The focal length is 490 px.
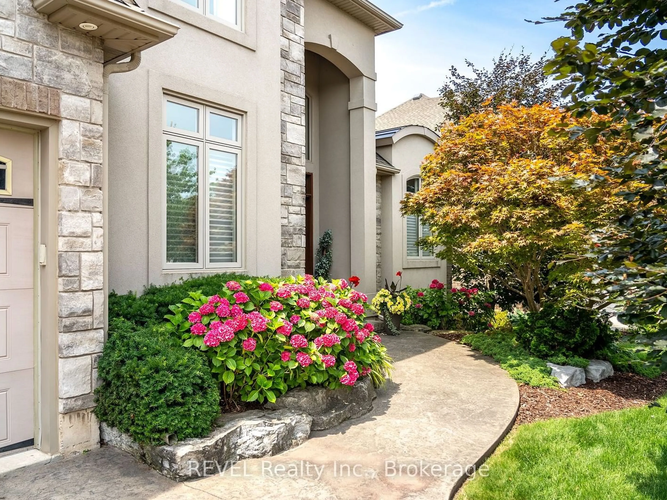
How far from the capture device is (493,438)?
430 centimetres

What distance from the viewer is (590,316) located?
6787 mm

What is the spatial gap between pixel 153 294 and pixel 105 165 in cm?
140

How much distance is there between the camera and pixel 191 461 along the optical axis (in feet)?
11.3

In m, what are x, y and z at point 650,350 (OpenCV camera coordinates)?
(1.39, 0.44, 2.13)

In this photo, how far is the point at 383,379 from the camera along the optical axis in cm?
552

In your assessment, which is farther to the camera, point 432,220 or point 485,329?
point 485,329

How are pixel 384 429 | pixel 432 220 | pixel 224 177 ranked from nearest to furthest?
pixel 384 429 → pixel 224 177 → pixel 432 220

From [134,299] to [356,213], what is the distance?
5.63 meters

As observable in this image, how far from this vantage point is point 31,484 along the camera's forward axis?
3391mm

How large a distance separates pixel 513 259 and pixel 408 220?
16.3 ft

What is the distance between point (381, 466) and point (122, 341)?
7.54 feet

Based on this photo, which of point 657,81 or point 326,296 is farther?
point 326,296

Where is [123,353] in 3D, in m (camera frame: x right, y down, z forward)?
(-1.65, 0.81, 3.86)

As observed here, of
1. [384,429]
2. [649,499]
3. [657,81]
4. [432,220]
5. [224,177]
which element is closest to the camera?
[657,81]

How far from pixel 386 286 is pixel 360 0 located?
5320mm

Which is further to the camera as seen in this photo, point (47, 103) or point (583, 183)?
point (47, 103)

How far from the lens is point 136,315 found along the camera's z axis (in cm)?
453

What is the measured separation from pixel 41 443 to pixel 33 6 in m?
3.37

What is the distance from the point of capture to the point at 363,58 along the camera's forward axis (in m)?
9.60

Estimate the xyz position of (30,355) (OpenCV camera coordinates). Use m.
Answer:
(-2.42, 0.85, 3.95)

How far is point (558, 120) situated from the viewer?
6.49 m

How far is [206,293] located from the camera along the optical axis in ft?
16.2
